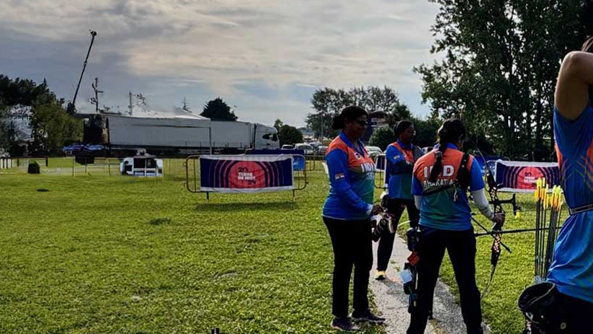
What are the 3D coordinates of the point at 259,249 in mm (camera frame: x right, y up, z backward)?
(-729, -1527, -11097)

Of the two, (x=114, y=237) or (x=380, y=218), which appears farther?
(x=114, y=237)

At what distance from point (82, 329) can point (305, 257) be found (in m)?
4.78

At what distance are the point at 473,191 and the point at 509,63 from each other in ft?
134

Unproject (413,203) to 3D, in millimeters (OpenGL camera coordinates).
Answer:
(1507, -488, -8400)

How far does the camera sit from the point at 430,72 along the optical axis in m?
46.8

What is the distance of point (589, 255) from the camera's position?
2695 millimetres

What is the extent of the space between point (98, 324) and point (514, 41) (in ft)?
140

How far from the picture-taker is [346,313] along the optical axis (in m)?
6.36

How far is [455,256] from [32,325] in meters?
4.38

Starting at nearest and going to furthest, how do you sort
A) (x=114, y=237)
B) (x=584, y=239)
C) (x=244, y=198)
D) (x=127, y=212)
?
(x=584, y=239) < (x=114, y=237) < (x=127, y=212) < (x=244, y=198)

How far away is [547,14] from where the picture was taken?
43038 millimetres

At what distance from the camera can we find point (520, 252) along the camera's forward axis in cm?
1138

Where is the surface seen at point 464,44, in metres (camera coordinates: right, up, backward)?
(11.52, 8.65, -45.17)

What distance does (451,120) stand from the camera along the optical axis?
6021 millimetres

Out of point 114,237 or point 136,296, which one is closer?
point 136,296

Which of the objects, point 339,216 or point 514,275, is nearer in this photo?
point 339,216

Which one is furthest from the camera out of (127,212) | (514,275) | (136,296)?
(127,212)

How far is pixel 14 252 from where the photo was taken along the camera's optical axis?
10.5 metres

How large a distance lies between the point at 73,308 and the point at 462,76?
41.9 m

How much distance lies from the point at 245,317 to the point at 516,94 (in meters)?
40.1

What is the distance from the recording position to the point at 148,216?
1620 cm

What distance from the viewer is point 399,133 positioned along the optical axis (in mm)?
7715
